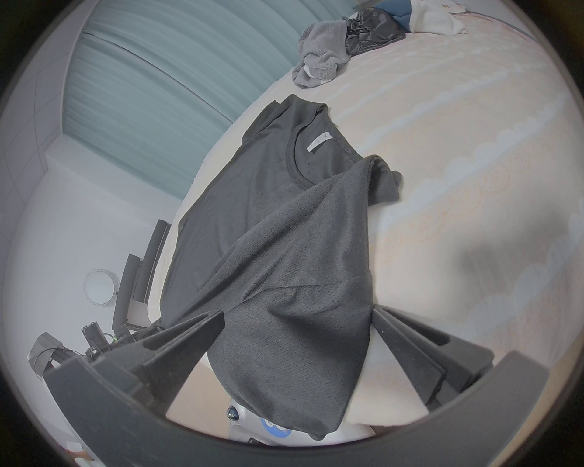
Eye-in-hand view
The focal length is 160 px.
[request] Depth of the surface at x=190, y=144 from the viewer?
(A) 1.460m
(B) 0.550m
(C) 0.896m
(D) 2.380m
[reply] (A) 1.460m
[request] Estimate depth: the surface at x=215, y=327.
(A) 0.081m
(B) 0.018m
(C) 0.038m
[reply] (A) 0.081m
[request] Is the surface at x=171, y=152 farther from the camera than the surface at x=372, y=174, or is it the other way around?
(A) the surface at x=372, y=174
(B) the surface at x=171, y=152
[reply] (B) the surface at x=171, y=152
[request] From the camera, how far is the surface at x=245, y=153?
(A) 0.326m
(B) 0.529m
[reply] (A) 0.326m
